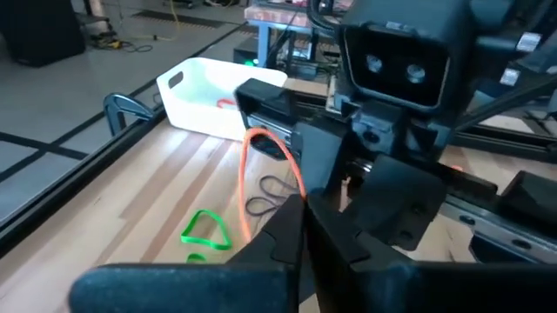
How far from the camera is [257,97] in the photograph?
0.527ft

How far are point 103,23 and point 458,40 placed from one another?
4.527 meters

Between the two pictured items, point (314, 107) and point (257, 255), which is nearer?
point (257, 255)

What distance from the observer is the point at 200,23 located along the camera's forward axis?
14.577 feet

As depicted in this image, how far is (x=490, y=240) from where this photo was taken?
127mm

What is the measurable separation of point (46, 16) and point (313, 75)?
256.1 centimetres

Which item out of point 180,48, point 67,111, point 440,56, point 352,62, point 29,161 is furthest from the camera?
point 180,48

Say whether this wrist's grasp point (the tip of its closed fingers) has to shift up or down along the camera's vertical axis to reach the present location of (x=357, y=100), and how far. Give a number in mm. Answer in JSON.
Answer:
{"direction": "up", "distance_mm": 49}

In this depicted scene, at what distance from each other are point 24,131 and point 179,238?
7.253ft

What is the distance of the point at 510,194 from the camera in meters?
0.118

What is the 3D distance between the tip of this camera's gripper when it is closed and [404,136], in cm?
6.4

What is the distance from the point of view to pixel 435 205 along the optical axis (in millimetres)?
114

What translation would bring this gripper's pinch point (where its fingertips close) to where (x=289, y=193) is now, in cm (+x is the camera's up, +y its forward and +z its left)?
(-2.8, 27.7, -0.2)

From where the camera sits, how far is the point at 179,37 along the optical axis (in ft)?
12.306

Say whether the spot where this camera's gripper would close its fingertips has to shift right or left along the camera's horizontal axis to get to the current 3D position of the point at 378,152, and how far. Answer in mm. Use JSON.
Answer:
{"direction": "right", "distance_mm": 38}

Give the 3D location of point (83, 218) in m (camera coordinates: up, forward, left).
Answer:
(-0.069, 0.322, 0.227)

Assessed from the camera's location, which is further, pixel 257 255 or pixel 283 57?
pixel 283 57

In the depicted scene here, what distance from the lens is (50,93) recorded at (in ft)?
7.473

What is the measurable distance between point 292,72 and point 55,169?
1778 mm

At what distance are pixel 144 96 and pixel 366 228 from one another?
2.610 meters

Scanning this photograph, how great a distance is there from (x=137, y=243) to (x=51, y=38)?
3405 millimetres

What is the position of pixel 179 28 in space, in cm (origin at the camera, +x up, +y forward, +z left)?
(192.2, 411.2, 147.8)

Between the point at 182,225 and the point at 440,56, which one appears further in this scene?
the point at 182,225

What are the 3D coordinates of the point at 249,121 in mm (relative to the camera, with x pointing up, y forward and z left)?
(25, 188, 21)

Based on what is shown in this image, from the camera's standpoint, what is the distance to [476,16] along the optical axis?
0.320 feet

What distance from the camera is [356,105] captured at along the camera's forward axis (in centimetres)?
14.2

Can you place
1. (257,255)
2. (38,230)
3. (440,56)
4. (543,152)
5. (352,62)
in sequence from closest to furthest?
(257,255) < (440,56) < (352,62) < (38,230) < (543,152)
